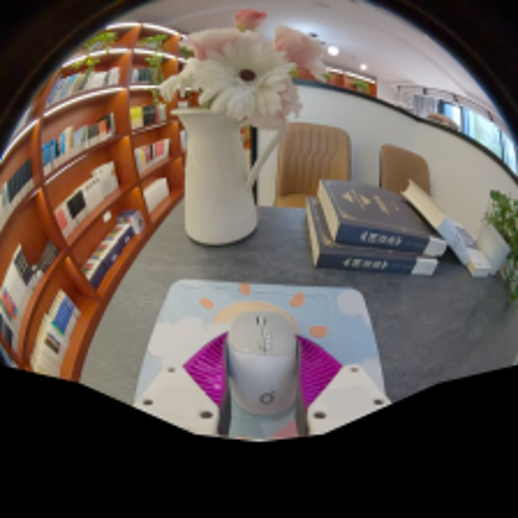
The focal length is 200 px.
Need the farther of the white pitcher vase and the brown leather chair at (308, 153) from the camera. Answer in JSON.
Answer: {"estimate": "brown leather chair"}
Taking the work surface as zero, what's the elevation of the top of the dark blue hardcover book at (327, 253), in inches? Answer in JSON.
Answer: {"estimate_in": 1.3}
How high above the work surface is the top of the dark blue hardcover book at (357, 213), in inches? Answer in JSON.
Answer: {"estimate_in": 2.8}
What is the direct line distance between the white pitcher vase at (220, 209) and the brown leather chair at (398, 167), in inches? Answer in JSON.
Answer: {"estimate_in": 36.9}
